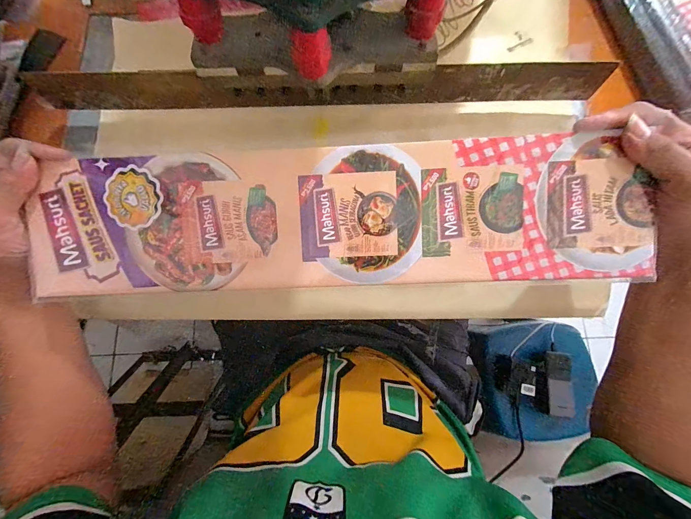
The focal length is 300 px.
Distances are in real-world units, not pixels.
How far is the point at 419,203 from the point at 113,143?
456 mm

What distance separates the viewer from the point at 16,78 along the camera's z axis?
43.1 cm

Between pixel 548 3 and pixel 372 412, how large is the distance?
2.004 feet

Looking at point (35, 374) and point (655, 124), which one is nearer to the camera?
point (655, 124)

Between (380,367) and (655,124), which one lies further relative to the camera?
(380,367)

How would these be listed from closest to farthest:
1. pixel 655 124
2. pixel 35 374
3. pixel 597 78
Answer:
1. pixel 655 124
2. pixel 35 374
3. pixel 597 78

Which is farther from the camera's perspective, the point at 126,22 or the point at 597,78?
the point at 126,22

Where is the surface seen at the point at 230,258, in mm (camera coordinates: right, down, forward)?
(-106, -1, 275)

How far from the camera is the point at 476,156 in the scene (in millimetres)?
257

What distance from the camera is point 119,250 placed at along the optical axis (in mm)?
277

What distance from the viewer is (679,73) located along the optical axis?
0.389 metres

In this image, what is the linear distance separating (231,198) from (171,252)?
0.076 m

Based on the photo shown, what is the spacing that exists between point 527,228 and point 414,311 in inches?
6.23

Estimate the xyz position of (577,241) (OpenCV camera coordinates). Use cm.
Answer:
(20.1, -1.5, 25.8)

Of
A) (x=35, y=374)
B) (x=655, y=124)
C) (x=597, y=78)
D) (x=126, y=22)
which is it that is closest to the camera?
(x=655, y=124)

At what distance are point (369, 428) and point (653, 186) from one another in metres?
0.346

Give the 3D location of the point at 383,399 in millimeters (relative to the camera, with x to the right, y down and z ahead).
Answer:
(46, 167, 357)

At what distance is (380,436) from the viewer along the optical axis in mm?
318

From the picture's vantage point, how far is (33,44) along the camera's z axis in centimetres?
45.2

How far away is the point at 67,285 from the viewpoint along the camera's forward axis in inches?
11.04

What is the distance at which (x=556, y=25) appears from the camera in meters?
0.429

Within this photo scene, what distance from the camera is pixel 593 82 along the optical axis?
0.388m

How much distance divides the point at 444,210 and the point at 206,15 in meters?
0.302
